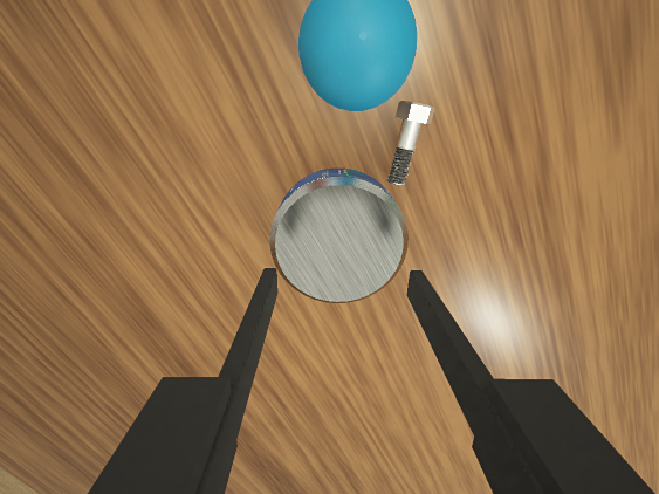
Q: What's the depth to the bolt at [407, 137], in mm? No need to be exact.
A: 176 millimetres or so.
Q: dist the ball at [357, 41] to the can at [338, 237], in mm? No need to be exact.
A: Just about 98 millimetres.
Q: Is the can at [338, 237] at less than 100 millimetres from the camera? Return a boolean.
A: False
Q: what depth is the ball at [357, 41] at
Give it in mm. No need to be exact.
A: Maybe 121 millimetres.
Q: Is point [32, 289] farther from the camera than point [34, 115]? Return a boolean.
A: True
Q: Camera distance of point [76, 233], in mm? No need to be exact.
A: 217 millimetres, roughly.
Q: Give me the range from the camera to point [441, 199]. Give it in mm. No need to be exact.
A: Approximately 207 millimetres.
